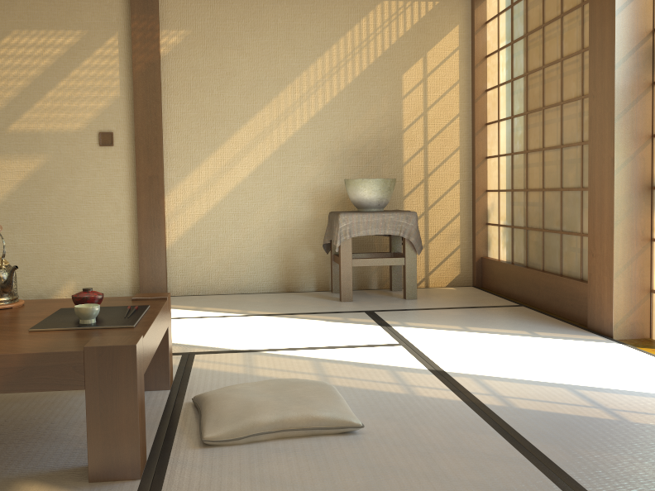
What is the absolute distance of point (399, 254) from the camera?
17.1 ft

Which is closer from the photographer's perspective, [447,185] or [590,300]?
[590,300]

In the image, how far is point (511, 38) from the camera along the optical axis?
4.97m

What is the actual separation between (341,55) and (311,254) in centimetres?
149

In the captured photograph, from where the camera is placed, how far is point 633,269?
3.56m

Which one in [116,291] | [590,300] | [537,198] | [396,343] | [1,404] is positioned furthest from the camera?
[116,291]

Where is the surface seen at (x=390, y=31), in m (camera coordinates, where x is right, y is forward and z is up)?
(0.47, 5.45, 1.59)

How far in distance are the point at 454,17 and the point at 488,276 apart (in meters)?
1.96

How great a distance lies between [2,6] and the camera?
5.10 m

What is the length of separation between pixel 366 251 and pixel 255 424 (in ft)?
11.4

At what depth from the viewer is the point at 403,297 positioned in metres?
4.99

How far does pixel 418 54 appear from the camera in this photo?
549cm

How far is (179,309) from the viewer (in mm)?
4672

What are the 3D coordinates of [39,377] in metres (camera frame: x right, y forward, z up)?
(-0.72, 1.83, -0.33)

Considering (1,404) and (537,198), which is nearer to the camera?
(1,404)

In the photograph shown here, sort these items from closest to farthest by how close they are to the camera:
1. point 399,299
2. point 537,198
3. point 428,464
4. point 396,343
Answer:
point 428,464 → point 396,343 → point 537,198 → point 399,299

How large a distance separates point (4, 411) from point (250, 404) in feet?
2.97

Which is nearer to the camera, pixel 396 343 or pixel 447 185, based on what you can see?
pixel 396 343

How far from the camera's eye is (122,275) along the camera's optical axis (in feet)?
17.5

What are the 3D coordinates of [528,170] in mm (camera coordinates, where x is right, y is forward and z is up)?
(1303, 4775, 486)

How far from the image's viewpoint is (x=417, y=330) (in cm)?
384

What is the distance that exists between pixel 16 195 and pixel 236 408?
365 centimetres

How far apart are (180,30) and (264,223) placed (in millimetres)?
1521
